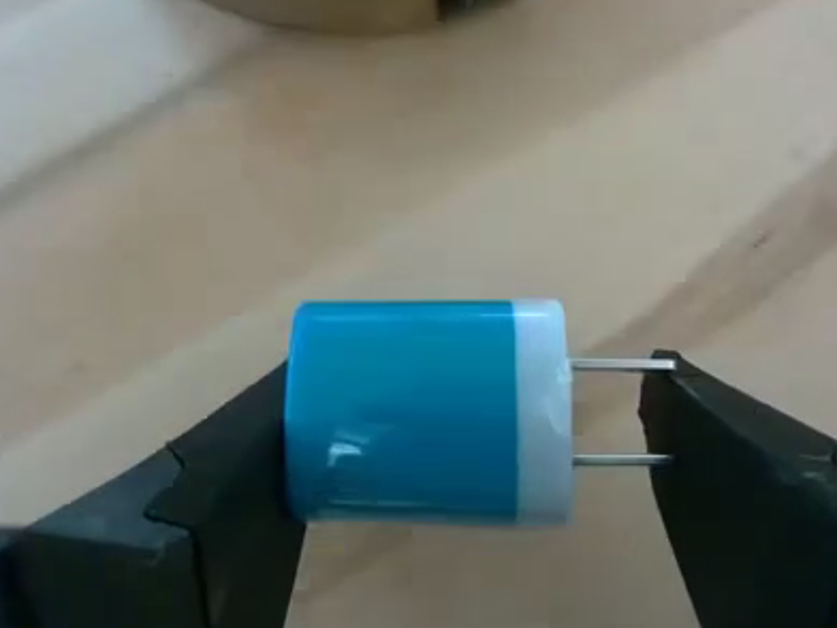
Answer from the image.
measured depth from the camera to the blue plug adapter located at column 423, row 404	3 in
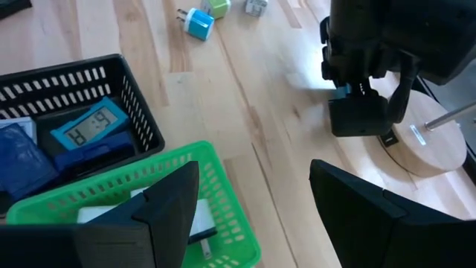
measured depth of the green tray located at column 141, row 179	9 in
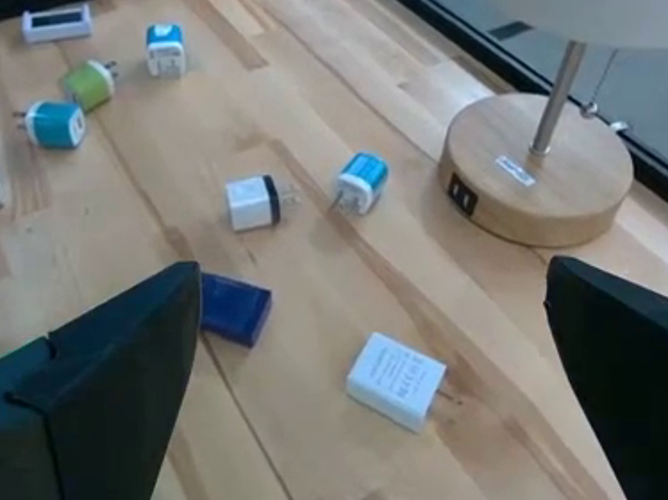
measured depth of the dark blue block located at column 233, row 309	14 in
